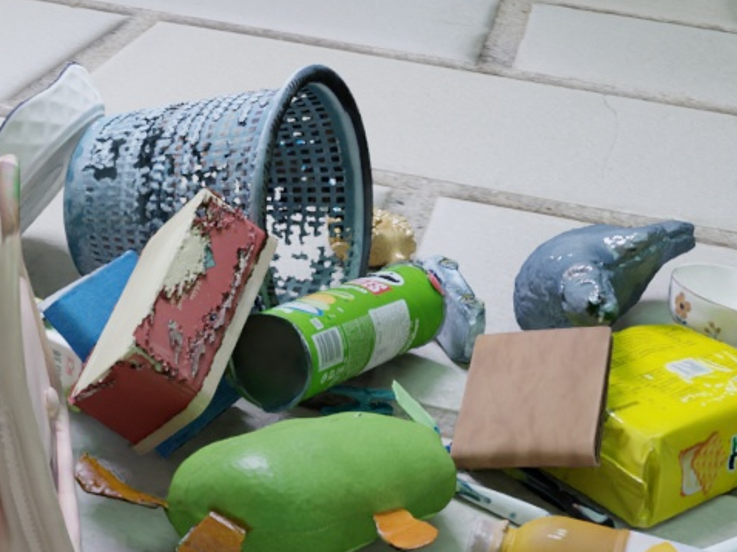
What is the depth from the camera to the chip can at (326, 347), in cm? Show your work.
Edge pixels: (234, 373), (445, 302)
Physical span across the view ≈ 16.3 cm
Span in pixels = √((445 − 234)² + (373 − 302)²) = 223 px
Focal length ≈ 1410 px
Distance = focal length × physical span / span in pixels = 1410 × 16.3 / 223 = 103.1 cm
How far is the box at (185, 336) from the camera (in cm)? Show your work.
Edge pixels: (241, 211), (125, 440)
Physical span across the view ≈ 16.9 cm
Span in pixels = √((241 − 125)² + (440 − 211)²) = 257 px
Distance = focal length × physical span / span in pixels = 1410 × 16.9 / 257 = 92.7 cm
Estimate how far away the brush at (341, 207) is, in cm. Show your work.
Edge pixels: (262, 224), (411, 224)
Physical span across the view ≈ 14.3 cm
Span in pixels = 411 − 262 = 149 px
Distance = focal length × physical span / span in pixels = 1410 × 14.3 / 149 = 135.3 cm
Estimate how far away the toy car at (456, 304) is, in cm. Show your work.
Edge pixels: (437, 255), (467, 366)
Physical span across the view ≈ 9.5 cm
Span in pixels = √((467 − 437)² + (366 − 255)²) = 115 px
Distance = focal length × physical span / span in pixels = 1410 × 9.5 / 115 = 116.5 cm
